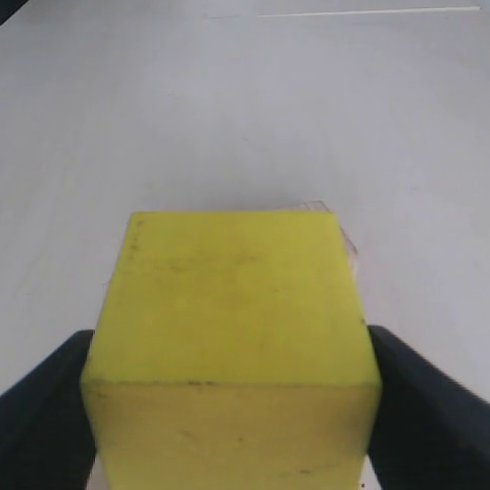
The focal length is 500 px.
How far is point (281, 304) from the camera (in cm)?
11.0
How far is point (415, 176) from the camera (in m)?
0.408
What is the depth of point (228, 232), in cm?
13.4
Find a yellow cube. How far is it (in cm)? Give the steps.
Pixel: (231, 377)
Opposite edges: (90, 350), (372, 350)
Apparent span = 372 - 90 = 282 px
Physical span: about 5.8 cm
Depth = focal length * physical span / apparent span = 500 * 5.8 / 282 = 10.3 cm
